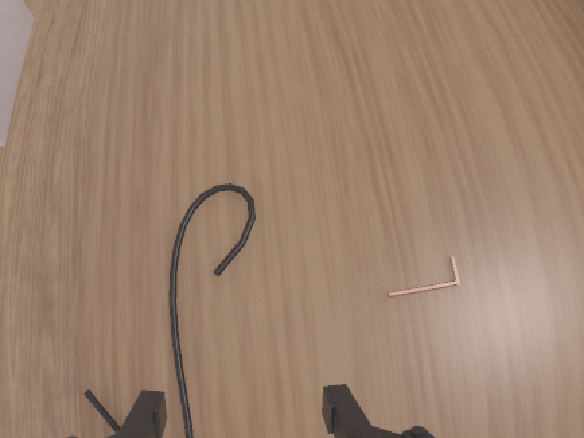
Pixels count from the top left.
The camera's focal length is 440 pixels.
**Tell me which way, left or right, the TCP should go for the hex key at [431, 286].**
Right!

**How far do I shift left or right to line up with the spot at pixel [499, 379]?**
It's 195 mm right.

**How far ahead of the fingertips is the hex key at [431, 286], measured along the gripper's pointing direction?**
That'd be 154 mm.

